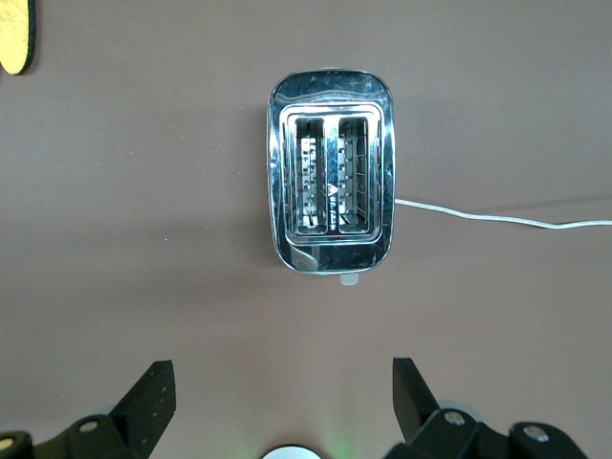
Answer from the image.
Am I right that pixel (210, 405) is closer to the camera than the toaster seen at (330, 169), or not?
no
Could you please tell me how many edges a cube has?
Twelve edges
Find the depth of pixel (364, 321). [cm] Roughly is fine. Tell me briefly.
Roughly 67 cm from the viewpoint.
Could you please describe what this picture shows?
A shiny two-slot toaster with a pale cord sits on a plain greyish-brown surface, with black gripper fingers at the bottom and part of a yellow object with a dark edge in the top left corner.
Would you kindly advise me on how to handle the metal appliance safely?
Make sure it is unplugged and cool, then hold it by its outer sides and keep clear of the slots.
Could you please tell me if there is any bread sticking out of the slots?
No, there is no bread sticking out of the slots.
